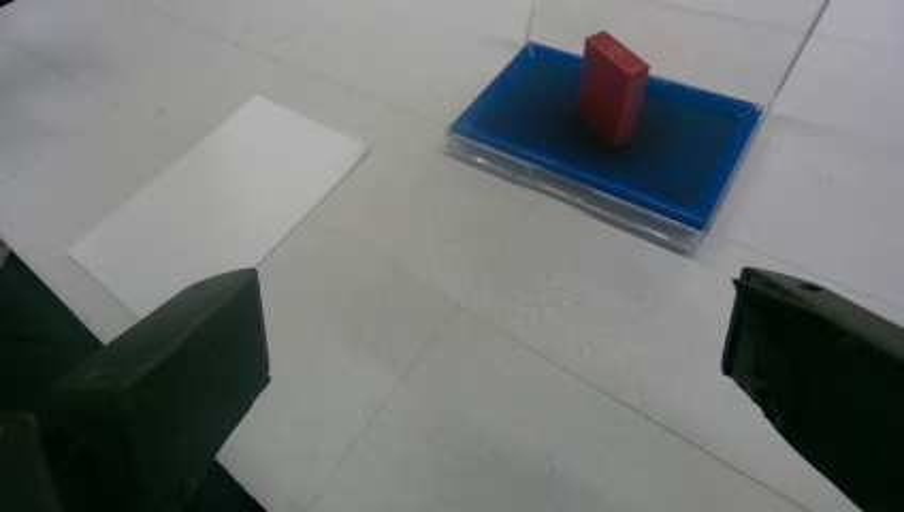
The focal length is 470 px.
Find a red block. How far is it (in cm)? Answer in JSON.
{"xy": [617, 69], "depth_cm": 19.7}
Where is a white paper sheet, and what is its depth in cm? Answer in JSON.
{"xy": [205, 220], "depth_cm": 25.6}
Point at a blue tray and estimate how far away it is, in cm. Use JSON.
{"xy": [666, 173], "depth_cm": 21.4}
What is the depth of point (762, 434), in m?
0.165
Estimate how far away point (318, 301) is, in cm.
21.9
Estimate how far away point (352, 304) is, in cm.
21.6
